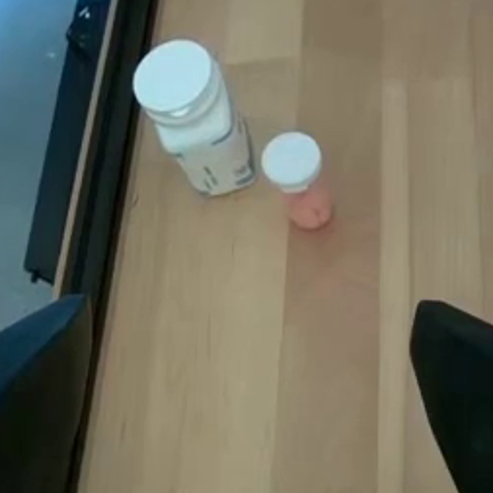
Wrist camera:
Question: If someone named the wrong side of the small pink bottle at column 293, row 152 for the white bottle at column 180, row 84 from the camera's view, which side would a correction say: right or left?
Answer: left

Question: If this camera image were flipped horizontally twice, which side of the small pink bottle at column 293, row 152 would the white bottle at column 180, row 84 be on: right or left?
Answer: left

